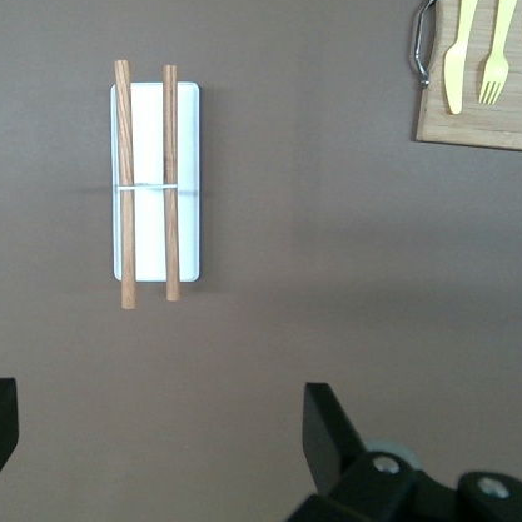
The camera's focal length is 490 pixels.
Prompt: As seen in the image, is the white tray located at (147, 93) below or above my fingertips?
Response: above

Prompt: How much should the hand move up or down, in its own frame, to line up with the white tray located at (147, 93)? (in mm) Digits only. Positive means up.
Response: +180

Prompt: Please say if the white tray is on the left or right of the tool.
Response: left

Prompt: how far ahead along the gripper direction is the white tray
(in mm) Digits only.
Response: 408

